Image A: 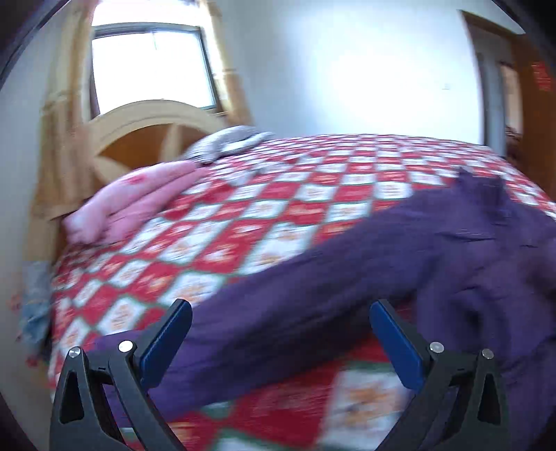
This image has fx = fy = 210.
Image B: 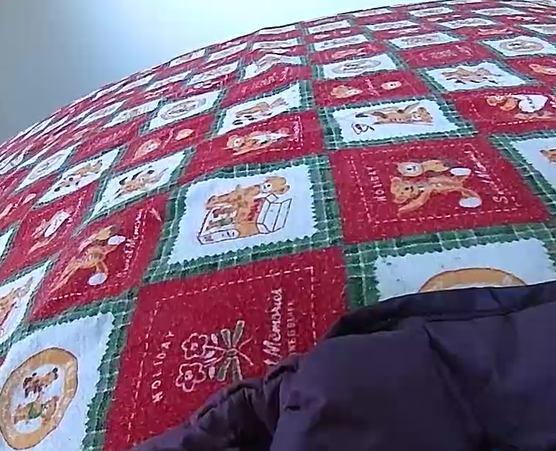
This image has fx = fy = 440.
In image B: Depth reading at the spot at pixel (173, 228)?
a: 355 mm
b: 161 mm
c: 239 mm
c

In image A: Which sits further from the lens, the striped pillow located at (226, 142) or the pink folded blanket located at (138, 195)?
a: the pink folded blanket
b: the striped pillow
b

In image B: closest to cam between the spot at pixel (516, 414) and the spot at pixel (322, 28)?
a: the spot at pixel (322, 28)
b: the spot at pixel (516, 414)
b

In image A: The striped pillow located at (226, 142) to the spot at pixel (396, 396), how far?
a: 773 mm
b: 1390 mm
b

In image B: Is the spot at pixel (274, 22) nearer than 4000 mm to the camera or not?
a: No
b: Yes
b

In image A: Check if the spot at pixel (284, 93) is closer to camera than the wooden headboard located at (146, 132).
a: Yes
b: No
b

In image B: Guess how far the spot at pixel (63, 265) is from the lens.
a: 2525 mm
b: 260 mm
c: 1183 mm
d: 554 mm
b

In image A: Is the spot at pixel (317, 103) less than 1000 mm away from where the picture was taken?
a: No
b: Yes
a

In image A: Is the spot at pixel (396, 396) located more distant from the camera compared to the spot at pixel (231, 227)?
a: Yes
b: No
b

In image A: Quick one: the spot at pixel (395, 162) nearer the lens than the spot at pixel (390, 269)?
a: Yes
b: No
b

